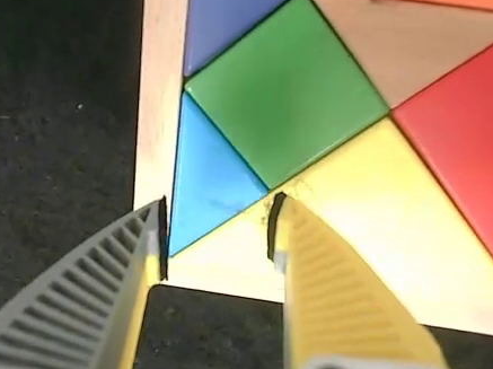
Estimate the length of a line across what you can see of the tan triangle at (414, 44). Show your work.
Actual size ≈ 2.2 cm
Edge pixels: (408, 97), (420, 3)
Size in the image = √((420 - 408)² + (97 - 3)²) = 95 px
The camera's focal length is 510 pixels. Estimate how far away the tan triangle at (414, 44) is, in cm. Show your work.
Distance = focal length × actual size / size in the image = 510 × 2.2 / 95 = 11.8 cm
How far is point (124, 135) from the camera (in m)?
0.142
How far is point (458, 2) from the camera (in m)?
0.113
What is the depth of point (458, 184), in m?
0.128
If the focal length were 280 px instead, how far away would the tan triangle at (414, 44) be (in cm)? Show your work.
Distance = focal length × actual size / size in the image = 280 × 2.2 / 95 = 6.5 cm
